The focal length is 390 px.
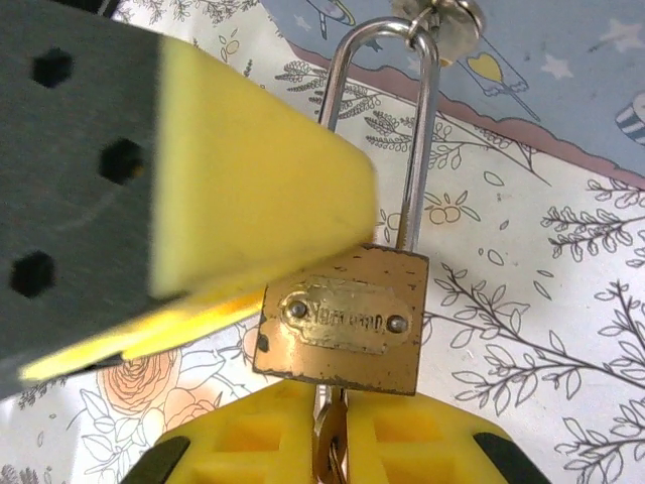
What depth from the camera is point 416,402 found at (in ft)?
0.240

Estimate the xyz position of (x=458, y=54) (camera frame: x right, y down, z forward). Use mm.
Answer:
(32, -45, 93)

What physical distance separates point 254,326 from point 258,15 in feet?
0.463

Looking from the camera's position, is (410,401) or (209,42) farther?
(209,42)

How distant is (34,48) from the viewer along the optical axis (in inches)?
2.07

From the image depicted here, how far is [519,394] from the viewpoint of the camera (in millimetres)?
96

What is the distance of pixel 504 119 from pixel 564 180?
0.024 m

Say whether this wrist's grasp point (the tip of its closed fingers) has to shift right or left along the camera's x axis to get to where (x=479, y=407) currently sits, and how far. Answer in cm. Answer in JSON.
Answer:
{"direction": "right", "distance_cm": 3.8}

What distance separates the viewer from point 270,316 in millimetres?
65

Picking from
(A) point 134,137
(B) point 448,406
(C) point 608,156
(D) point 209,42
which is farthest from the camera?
(D) point 209,42

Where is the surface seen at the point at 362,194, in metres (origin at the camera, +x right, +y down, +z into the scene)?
(0.006, -0.008, 0.068)

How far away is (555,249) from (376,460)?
0.076 meters

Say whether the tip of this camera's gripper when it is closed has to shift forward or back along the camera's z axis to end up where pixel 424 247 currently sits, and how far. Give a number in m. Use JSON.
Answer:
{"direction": "forward", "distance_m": 0.024}

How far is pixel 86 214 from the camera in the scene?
4.8 centimetres

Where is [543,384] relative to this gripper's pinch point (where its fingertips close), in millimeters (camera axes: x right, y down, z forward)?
(52, -1, 2)

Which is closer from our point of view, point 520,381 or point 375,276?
point 375,276

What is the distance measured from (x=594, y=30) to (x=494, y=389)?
0.081 metres

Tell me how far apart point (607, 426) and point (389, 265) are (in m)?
0.068

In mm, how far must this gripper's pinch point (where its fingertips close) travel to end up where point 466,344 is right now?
39

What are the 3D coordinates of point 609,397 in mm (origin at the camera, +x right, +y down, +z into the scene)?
(65, 36, 89)

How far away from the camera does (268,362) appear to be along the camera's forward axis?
0.213 feet

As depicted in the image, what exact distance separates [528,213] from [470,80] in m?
0.039

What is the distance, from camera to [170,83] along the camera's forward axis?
0.051 m

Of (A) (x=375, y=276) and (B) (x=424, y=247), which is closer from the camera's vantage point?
(A) (x=375, y=276)

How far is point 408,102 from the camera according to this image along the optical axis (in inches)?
5.27

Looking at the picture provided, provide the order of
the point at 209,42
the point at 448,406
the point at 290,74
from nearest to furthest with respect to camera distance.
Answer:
the point at 448,406 < the point at 290,74 < the point at 209,42

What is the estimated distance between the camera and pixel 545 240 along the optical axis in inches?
4.10
